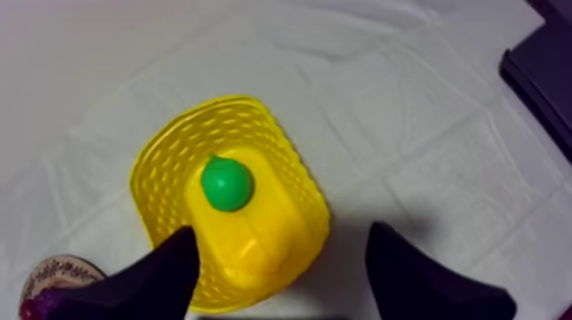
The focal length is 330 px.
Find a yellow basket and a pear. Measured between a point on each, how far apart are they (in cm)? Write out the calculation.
Yellow basket: at (170, 153), depth ≈ 38.5 cm
Pear: at (227, 184), depth ≈ 38.8 cm
Difference across the image ≈ 8.1 cm
Depth difference = 38.8 - 38.5 = 0.3 cm
Distance = √(difference across the image² + depth difference²) = √(8.1² + 0.3²) = 8.1 cm
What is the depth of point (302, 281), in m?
0.38
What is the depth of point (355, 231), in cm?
38.9
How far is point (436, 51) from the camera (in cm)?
44.9
